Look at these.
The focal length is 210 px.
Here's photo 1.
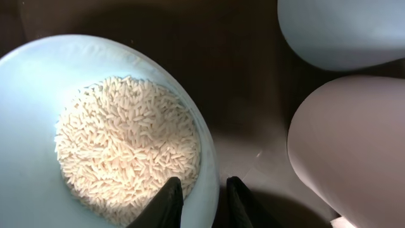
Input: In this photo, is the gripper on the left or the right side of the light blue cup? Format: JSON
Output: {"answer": "left"}
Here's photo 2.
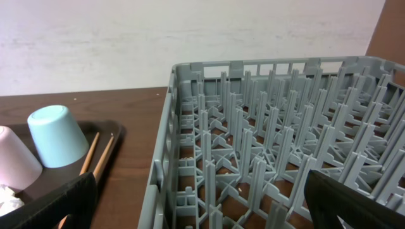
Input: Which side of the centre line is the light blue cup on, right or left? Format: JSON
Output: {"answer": "left"}
